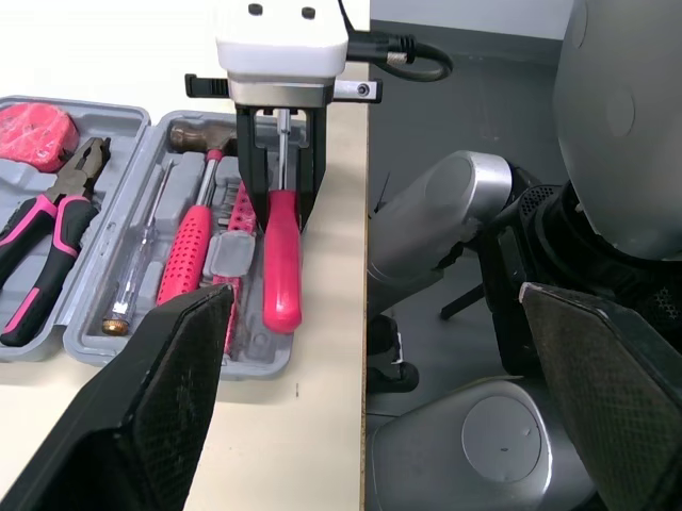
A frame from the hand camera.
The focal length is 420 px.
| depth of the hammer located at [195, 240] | 25.7 centimetres |
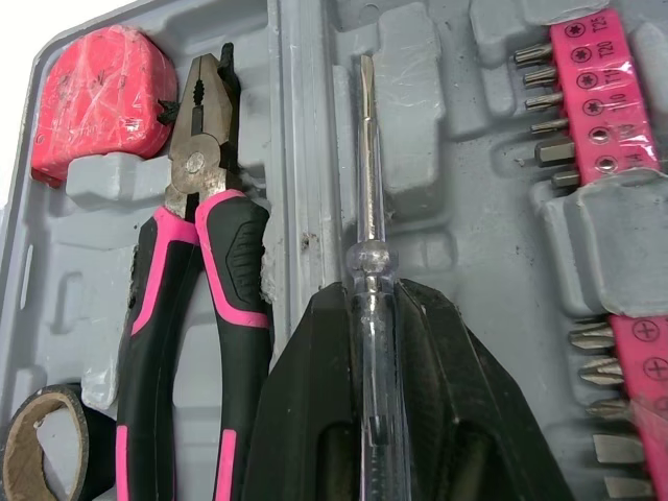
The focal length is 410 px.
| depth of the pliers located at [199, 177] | 13.5 centimetres |
